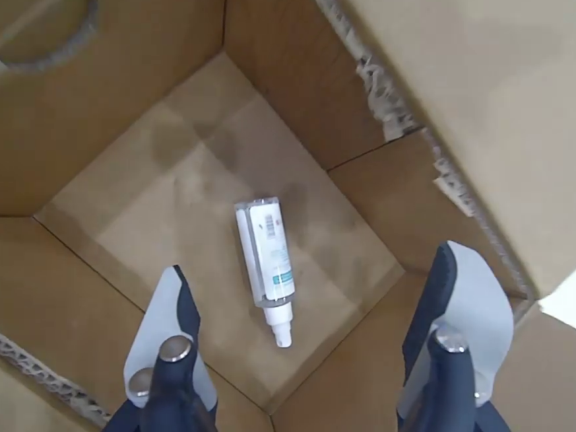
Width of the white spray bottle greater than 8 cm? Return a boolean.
false
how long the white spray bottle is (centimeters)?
14.0
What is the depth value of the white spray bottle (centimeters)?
28.0
